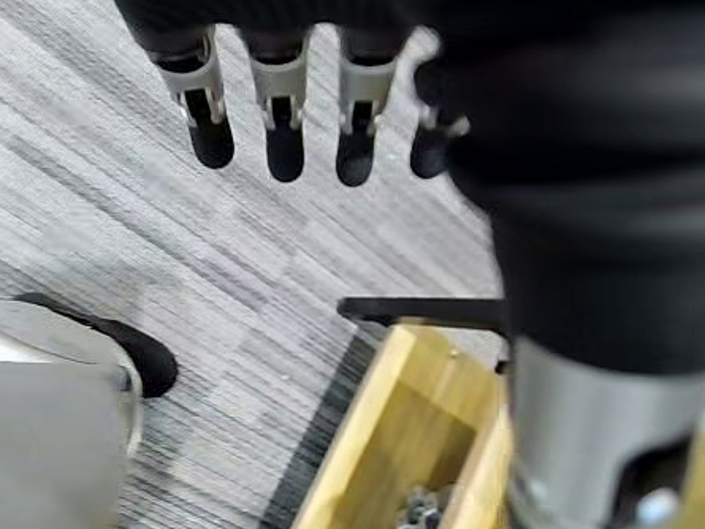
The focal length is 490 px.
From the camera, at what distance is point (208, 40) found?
11.8cm

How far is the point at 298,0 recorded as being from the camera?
73 mm

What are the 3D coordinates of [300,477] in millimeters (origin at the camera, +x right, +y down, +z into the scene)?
(-64, 264, 617)

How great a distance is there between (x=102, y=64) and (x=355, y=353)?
45.5cm

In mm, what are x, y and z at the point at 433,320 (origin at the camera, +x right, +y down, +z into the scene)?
(81, 57, 494)

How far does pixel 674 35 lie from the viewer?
0.037m

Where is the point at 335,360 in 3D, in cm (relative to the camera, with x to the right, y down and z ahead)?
(-2.2, 12.6, 64.7)

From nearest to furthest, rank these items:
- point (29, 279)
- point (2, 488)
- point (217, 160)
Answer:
point (2, 488)
point (217, 160)
point (29, 279)

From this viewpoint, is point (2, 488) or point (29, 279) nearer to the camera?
point (2, 488)

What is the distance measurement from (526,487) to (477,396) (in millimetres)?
567

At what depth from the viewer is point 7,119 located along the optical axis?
50.2cm

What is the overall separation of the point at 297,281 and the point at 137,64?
31.0cm

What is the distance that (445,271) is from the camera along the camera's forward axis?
73.2 centimetres

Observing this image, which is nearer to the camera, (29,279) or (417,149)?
(417,149)

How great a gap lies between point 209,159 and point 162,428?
456mm

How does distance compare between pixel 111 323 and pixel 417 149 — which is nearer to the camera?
pixel 417 149

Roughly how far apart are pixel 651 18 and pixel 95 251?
0.576m

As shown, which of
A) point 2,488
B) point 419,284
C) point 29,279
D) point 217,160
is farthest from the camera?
point 419,284

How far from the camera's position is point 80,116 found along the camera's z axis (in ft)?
1.741

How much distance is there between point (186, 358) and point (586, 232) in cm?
57.3

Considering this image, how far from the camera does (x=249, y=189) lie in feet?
1.991

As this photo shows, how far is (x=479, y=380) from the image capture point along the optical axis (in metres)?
0.599

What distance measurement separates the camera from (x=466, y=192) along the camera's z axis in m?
0.054
